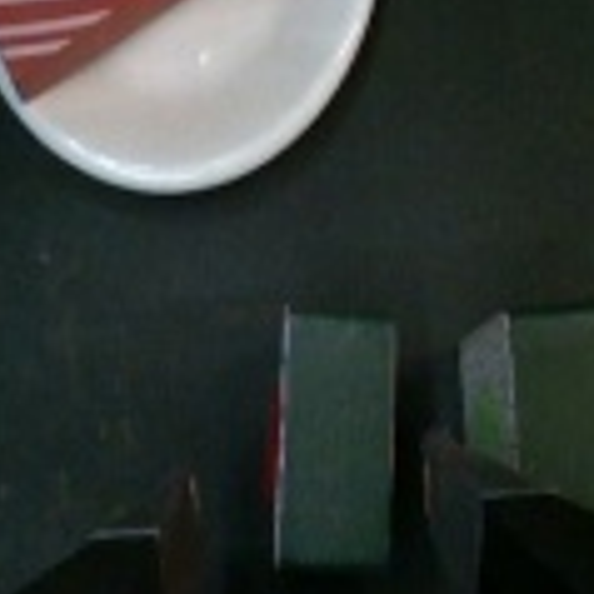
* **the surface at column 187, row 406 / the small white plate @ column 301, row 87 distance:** 6.2 cm.
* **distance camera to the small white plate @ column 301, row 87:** 18.6 cm.
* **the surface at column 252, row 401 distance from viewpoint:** 18.3 cm.
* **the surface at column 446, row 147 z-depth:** 19.1 cm.
